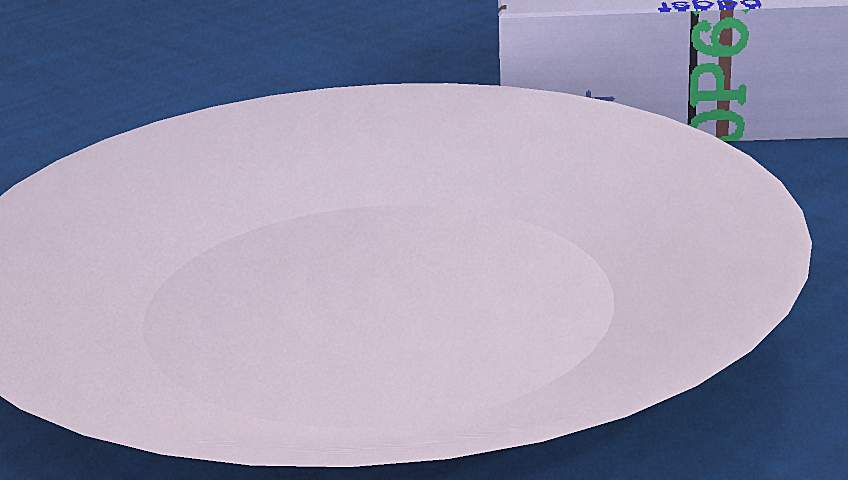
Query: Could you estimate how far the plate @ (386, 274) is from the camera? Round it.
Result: 31 cm.
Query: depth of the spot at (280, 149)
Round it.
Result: 35 cm.
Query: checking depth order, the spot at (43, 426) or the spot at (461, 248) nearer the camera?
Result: The spot at (43, 426).
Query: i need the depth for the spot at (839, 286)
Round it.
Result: 30 cm.
